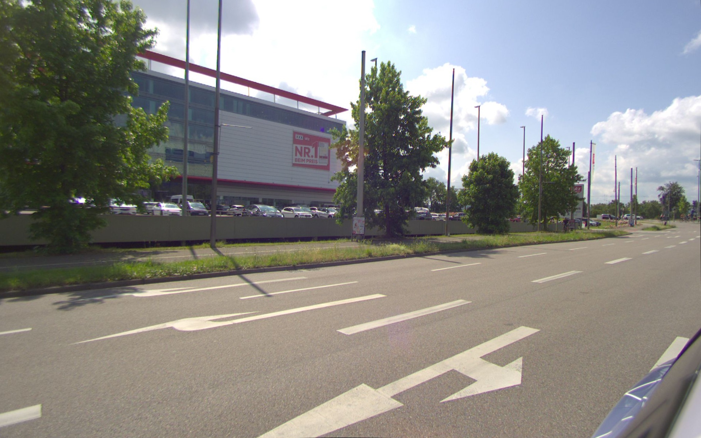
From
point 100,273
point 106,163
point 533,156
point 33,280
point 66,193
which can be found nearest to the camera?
point 33,280

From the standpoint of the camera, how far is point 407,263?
12.0 meters

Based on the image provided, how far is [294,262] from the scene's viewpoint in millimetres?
10834

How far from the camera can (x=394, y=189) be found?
1920cm

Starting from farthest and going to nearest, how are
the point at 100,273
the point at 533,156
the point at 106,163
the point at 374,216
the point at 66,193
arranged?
1. the point at 533,156
2. the point at 374,216
3. the point at 106,163
4. the point at 66,193
5. the point at 100,273

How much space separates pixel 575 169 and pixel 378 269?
34805 millimetres

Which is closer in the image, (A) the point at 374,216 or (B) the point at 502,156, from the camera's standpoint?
(A) the point at 374,216

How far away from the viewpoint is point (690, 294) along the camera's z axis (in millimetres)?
7165

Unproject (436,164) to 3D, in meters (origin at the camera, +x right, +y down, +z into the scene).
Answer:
(5.00, -2.65, 19.91)

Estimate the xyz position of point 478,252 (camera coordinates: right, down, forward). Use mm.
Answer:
(5872, 1600, 16059)

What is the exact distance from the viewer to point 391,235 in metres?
22.6

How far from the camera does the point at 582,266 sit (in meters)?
11.4

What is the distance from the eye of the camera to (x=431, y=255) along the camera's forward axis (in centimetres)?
1482

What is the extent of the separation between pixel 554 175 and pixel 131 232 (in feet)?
123

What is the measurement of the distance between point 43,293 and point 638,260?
1757cm

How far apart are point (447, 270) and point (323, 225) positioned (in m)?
15.9

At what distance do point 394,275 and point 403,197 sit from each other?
10.8 meters

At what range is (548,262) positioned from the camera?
1224 centimetres

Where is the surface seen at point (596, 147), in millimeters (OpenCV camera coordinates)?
(32767, -8509, 47354)

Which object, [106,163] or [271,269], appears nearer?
[271,269]

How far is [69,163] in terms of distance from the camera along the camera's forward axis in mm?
11321

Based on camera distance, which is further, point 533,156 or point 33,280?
point 533,156

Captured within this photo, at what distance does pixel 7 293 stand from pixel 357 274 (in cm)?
727
